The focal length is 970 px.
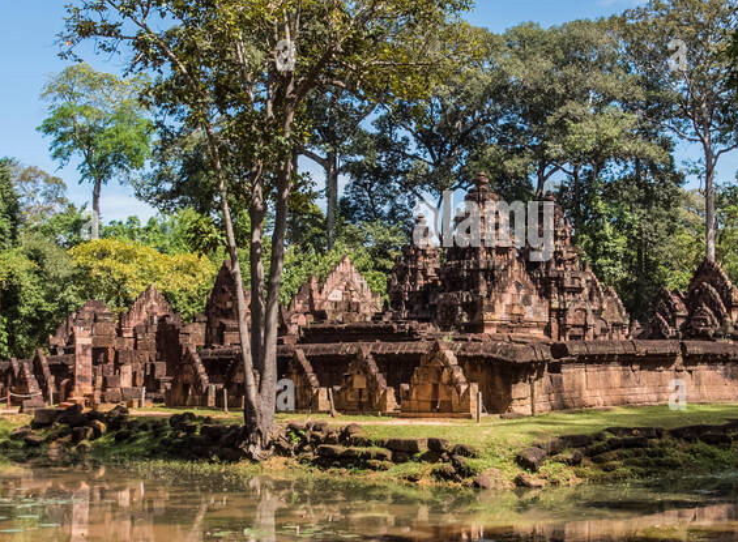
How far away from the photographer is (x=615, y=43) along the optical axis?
172 feet

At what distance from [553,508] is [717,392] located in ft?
41.7

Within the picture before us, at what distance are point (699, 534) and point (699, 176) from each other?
44501 millimetres

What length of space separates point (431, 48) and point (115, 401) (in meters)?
14.9

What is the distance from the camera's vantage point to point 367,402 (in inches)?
922

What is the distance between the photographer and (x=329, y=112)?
169ft

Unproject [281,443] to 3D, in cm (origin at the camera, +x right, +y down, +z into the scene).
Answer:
(-167, 339, 1940)

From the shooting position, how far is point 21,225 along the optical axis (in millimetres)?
52077

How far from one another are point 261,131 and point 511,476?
26.6 feet

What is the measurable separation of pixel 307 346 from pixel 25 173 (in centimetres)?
4089

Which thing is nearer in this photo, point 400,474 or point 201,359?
point 400,474

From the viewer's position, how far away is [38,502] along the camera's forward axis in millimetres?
15018

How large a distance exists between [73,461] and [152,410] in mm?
6402

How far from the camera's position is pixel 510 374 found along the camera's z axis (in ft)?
69.7

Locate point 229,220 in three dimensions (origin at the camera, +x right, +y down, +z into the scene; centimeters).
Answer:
(-288, -107, 2098)

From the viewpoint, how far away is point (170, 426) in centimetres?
2285

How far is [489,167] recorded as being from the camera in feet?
166

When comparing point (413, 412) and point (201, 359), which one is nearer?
point (413, 412)

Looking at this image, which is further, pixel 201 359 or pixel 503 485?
pixel 201 359

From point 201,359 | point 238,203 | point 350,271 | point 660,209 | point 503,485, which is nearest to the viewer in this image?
point 503,485

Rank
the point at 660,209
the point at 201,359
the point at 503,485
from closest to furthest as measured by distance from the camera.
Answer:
the point at 503,485 → the point at 201,359 → the point at 660,209

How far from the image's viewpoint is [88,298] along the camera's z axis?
47.1m

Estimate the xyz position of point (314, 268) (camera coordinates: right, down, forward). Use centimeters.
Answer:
(-252, -12, 4733)
